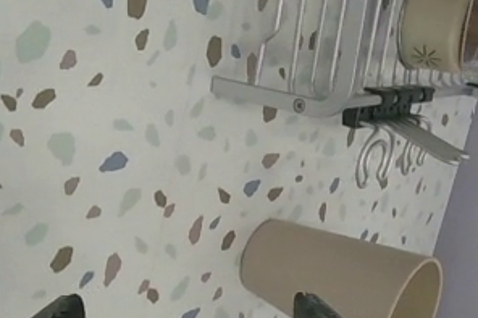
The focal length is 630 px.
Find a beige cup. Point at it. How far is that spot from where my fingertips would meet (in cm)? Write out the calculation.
Where the fingertips would meet: at (190, 301), depth ≈ 14.8 cm
Beige cup: at (385, 288), depth ≈ 39.9 cm
Ahead = object depth − fingertip depth = 39.9 − 14.8 = 25.1 cm
Right of the fingertips ≈ 11.0 cm
Down from the fingertips ≈ 3.3 cm
Straight-line distance = √(ahead² + right² + down²) = √(25.1² + 11.0² + 3.3²) = 27.6 cm
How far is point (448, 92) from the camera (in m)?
0.521
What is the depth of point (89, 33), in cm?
31.8
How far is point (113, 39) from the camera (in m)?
0.331
